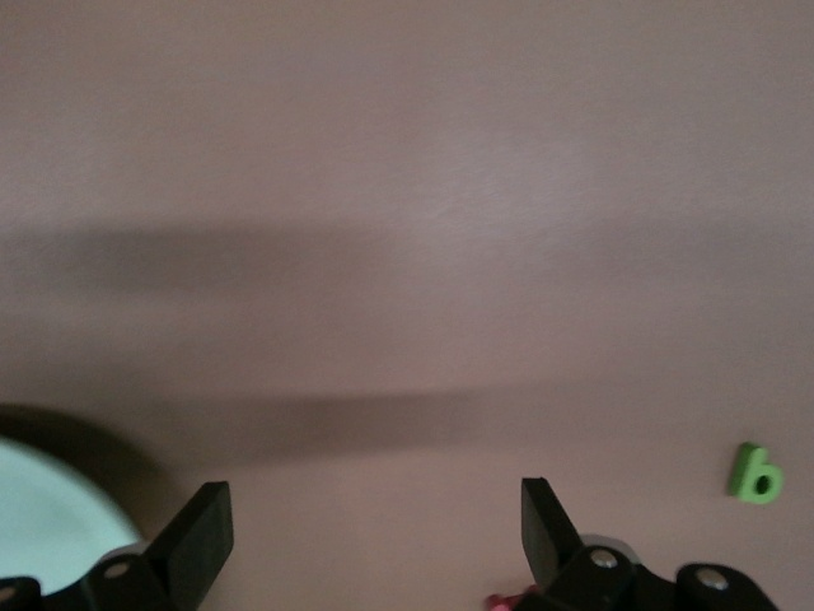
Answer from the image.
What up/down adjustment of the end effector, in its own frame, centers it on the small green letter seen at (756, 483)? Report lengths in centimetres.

down by 5.6 cm

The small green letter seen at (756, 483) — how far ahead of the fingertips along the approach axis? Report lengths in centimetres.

around 11.2 cm

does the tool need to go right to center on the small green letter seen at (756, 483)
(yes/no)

yes

